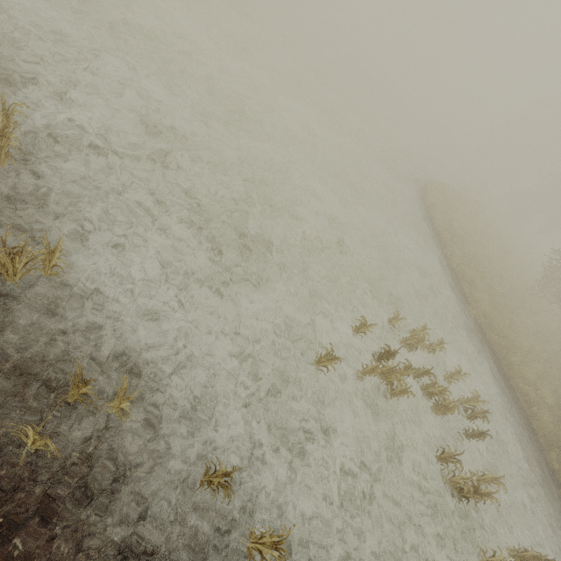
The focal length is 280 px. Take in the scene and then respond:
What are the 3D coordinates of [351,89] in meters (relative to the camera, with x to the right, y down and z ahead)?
(5.74, -15.52, 22.83)

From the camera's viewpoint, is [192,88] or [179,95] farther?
[192,88]

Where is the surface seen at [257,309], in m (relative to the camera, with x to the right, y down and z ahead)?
(-0.44, 0.56, 5.32)

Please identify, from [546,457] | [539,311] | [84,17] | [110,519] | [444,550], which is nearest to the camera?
[110,519]

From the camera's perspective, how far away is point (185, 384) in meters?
3.80

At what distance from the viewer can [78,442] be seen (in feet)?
9.28

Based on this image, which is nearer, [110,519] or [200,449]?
[110,519]

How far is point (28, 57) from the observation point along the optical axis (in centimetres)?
486

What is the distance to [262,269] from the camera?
19.7 ft

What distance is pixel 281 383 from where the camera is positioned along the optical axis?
480cm

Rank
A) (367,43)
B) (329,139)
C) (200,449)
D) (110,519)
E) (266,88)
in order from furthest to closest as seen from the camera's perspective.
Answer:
(367,43)
(329,139)
(266,88)
(200,449)
(110,519)

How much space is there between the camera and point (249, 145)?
839cm

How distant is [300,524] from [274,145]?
31.7 feet

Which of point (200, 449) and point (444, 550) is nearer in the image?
point (200, 449)

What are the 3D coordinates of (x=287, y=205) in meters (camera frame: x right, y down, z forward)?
(0.21, -2.14, 8.00)

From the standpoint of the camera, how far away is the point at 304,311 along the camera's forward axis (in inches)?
242

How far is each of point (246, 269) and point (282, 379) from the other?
7.28 feet

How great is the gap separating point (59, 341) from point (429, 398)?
315 inches

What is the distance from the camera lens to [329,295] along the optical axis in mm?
7016

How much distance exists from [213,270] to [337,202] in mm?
6551
